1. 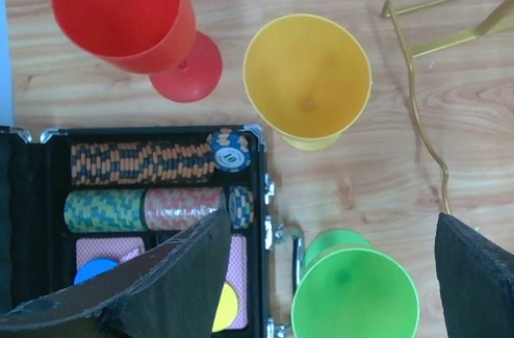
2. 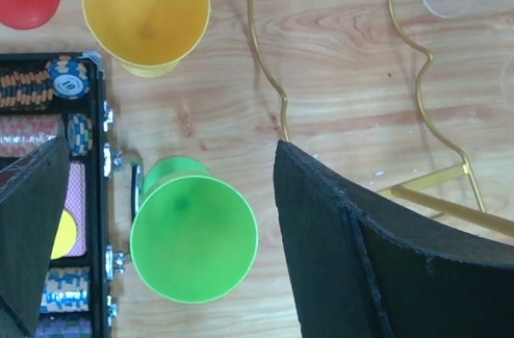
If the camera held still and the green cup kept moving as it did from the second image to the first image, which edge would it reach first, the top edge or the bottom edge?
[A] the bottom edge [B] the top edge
A
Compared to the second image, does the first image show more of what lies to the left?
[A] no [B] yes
B
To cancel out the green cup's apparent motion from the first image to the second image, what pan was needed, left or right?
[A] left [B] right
A
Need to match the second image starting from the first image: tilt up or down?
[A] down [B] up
A
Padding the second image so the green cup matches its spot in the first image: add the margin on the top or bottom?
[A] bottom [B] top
B
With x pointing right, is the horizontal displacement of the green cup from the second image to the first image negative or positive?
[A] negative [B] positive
B
